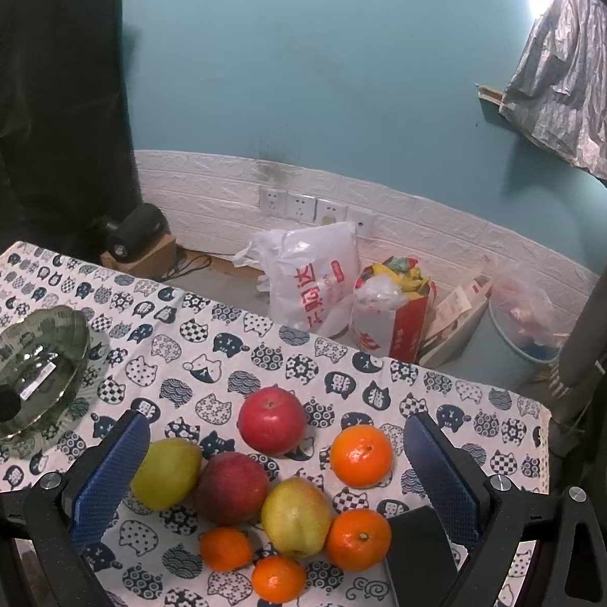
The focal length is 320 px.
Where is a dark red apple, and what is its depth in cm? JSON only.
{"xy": [271, 423], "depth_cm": 29.6}
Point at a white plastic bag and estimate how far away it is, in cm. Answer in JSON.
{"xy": [311, 265], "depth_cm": 77.6}
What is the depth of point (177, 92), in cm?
70.6
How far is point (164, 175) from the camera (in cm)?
93.4
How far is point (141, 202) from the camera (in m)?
1.049
